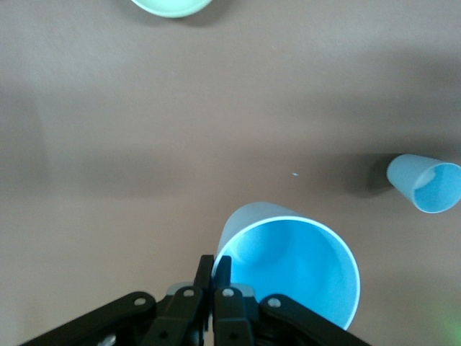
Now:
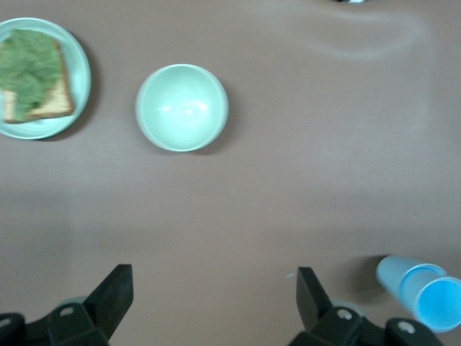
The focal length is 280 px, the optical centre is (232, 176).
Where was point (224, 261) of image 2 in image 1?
[224, 158]
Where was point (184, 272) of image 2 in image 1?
[179, 170]
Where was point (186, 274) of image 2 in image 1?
[183, 172]
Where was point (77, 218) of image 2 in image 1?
[48, 110]
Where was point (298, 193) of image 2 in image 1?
[313, 80]
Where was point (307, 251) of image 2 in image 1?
[316, 148]
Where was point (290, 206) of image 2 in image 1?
[302, 96]
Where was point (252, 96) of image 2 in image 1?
out of view
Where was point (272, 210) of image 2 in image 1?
[281, 101]
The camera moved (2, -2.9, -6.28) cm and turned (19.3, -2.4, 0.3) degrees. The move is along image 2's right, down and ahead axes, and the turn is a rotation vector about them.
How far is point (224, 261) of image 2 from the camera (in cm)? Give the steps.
Same point in image 1: (224, 158)
Lens distortion: small
Corrected for the turn = (224, 158) rotated by (-19.3, 2.4, -0.3) degrees = (236, 254)
Parallax in x = 236 − 224 = 12 px
Pixels from centre = 236 − 232 = 4 px
Depth = (focal length × move right − pixels from centre × move ahead) / parallax = (280 × 2 − 4 × (-6.28)) / 12 = (560 − (-25.12)) / 12 = 585.12 / 12 = 48.8 cm
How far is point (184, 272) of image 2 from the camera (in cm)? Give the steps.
Same point in image 1: (179, 170)
Lens distortion: small
Corrected for the turn = (179, 170) rotated by (-19.3, 2.4, -0.3) degrees = (189, 267)
Parallax in x = 189 − 184 = 5 px, too small to triangulate
Depth by eye ≈ 48.8 cm
